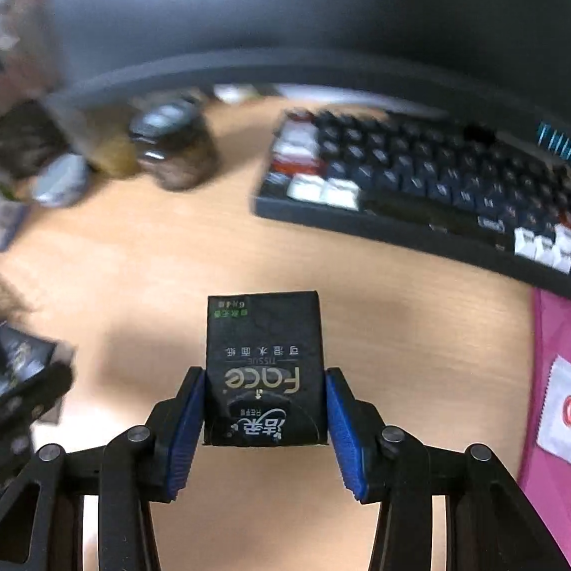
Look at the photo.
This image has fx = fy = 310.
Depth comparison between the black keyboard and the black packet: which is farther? the black keyboard
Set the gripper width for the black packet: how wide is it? 44 mm
